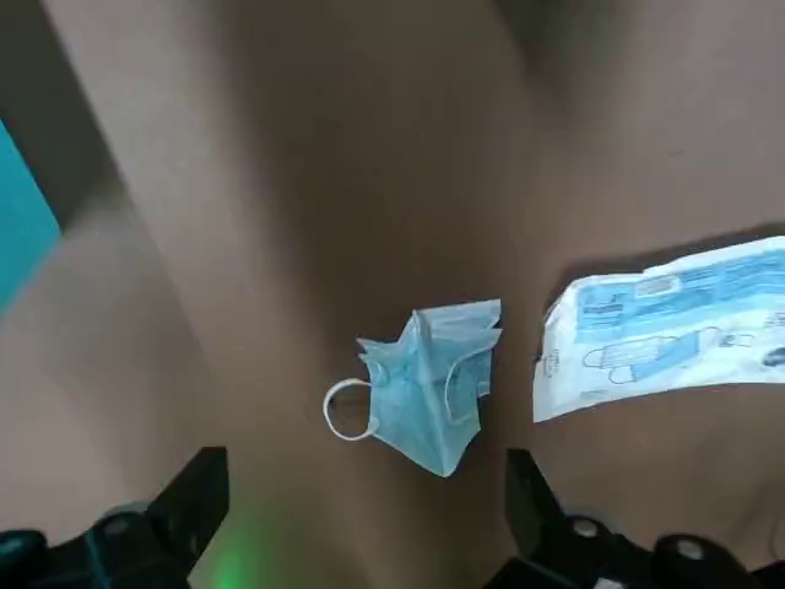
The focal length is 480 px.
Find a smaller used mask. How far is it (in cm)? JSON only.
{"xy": [429, 377], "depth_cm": 34.0}
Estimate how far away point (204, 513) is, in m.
0.12
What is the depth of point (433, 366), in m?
0.35
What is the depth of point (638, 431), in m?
0.46
